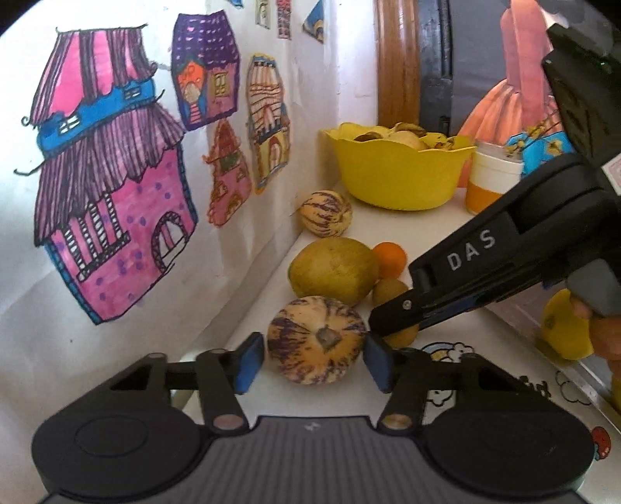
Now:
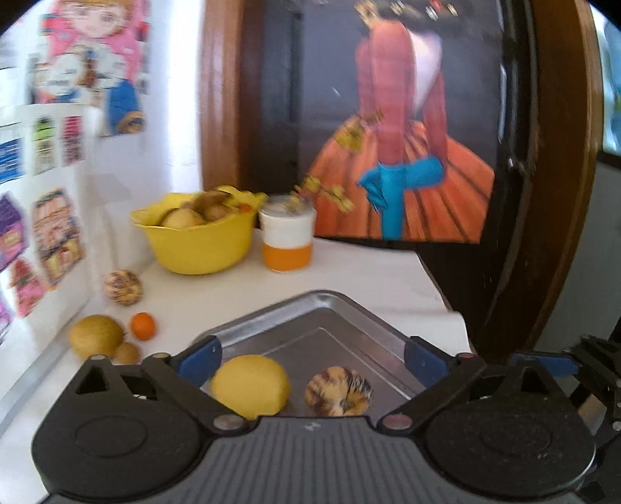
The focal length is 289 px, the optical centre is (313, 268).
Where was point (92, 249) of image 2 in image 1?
[293, 157]
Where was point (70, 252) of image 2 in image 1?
[279, 148]
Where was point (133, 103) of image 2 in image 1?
[321, 10]
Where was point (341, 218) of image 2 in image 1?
hidden
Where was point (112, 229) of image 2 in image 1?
[308, 141]
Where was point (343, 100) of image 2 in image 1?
[491, 63]
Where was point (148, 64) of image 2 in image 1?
out of view
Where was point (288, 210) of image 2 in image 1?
[503, 153]
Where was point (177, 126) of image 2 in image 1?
[350, 54]
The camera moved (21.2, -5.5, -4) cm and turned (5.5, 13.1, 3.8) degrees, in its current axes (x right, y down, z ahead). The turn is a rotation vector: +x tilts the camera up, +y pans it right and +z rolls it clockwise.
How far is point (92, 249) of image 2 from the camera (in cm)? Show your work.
Match in image 1: (293, 157)
Lens distortion: too large to triangulate
Depth ≈ 30.4 cm
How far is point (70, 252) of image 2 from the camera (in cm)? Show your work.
Match in image 1: (279, 148)
Lens distortion: too large to triangulate
Depth ≈ 25.8 cm
